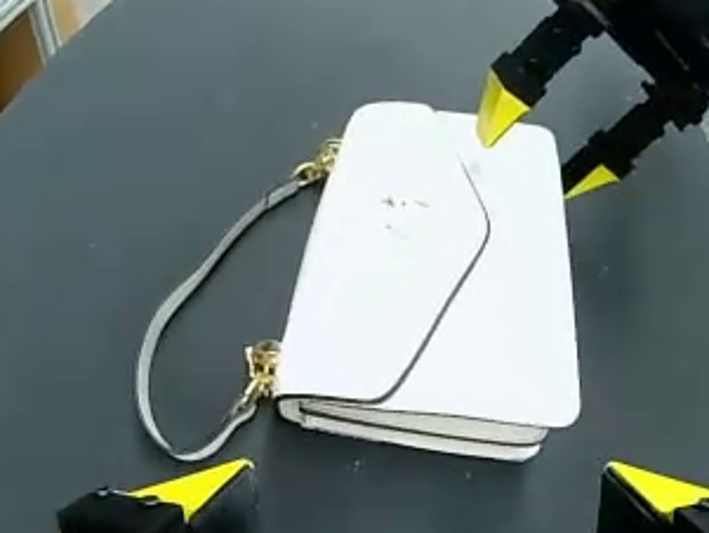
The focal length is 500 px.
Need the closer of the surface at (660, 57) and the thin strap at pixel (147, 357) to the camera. The surface at (660, 57)
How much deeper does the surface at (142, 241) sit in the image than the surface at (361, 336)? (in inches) Approx. 3.5 inches
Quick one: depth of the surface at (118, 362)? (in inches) Approx. 10.1 inches
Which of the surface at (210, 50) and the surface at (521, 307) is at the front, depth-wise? The surface at (521, 307)
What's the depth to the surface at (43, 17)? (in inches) Approx. 31.0 inches
